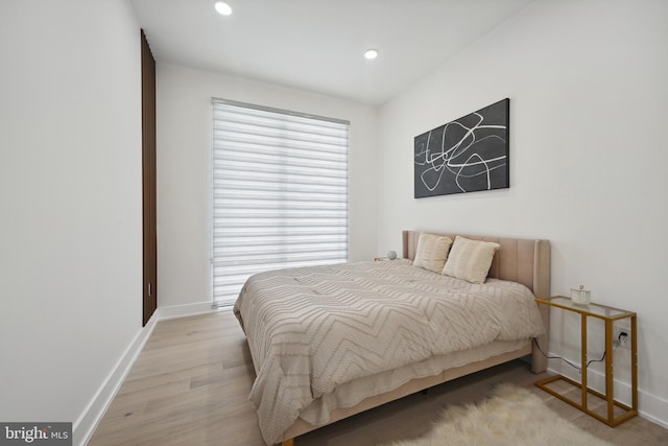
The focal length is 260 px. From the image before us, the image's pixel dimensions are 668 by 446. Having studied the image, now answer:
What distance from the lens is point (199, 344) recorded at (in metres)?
2.34

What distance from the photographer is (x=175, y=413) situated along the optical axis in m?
1.50

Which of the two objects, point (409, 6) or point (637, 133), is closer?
point (637, 133)

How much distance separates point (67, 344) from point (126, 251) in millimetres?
923

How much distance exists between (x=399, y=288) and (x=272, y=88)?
9.79 ft

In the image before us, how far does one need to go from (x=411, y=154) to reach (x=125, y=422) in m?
3.55

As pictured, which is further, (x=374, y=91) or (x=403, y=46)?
(x=374, y=91)

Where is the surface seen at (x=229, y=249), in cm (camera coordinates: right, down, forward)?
(-131, 32, 322)

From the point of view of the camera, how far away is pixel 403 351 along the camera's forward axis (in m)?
1.36

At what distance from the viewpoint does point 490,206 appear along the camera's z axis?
94.7 inches

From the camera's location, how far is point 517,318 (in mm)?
1754

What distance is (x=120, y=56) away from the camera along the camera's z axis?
1878 millimetres

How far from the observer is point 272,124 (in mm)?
3414

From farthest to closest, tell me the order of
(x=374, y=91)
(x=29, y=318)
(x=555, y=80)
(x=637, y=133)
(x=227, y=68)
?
(x=374, y=91)
(x=227, y=68)
(x=555, y=80)
(x=637, y=133)
(x=29, y=318)

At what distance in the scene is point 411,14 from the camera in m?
2.19

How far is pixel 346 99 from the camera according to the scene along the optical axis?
3805 millimetres

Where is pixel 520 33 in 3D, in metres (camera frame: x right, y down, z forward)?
(1.56, -1.58, 2.16)

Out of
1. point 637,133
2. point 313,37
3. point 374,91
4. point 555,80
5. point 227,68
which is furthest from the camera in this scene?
point 374,91

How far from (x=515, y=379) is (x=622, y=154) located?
1631mm

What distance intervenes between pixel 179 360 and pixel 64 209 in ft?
4.77

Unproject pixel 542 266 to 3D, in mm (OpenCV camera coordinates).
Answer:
(1541, 324, 1914)

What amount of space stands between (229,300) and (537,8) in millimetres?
4119

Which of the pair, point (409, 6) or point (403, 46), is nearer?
point (409, 6)
